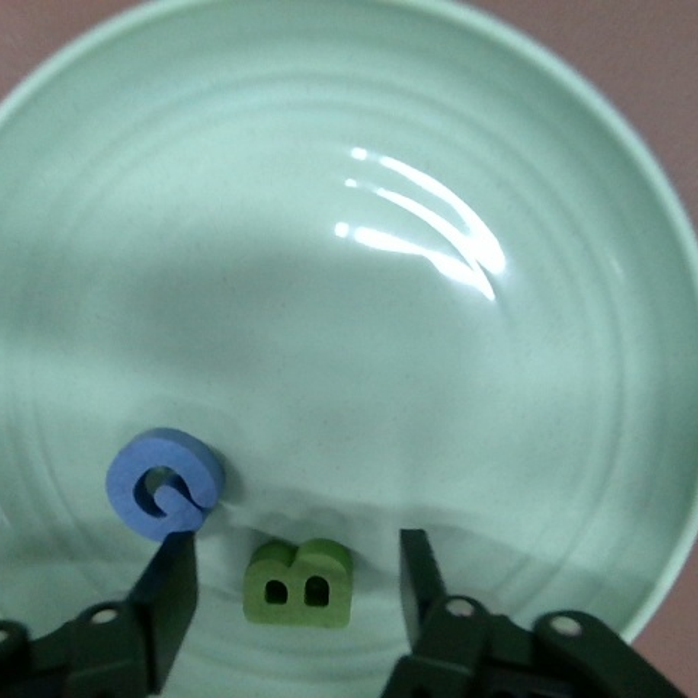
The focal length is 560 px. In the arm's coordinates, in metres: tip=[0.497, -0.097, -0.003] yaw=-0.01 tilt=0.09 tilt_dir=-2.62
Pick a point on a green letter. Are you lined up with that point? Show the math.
Green letter: at (297, 582)
Spot straight below the gripper: (296, 556)
Error right in the image: about 0.001 m
Error up in the image: about -0.001 m
Image right, in the arm's axes = (cos(yaw), sin(yaw)) = (cos(-0.01), sin(-0.01)) = (1.000, -0.010)
Image up, in the arm's axes = (-sin(yaw), cos(yaw)) = (0.010, 1.000)
Move = error right * image right + error up * image up = 0.001 * (1.000, -0.010) + (-0.001) * (0.010, 1.000) = (0.001, -0.001) m
Goal = tip + move = (0.497, -0.097) + (0.001, -0.001) = (0.498, -0.098) m
Distance to move = sqrt(0.001^2 + (-0.001)^2) = 0.001 m
Lined up (within 0.02 m)? 0.001 < 0.02, so yes
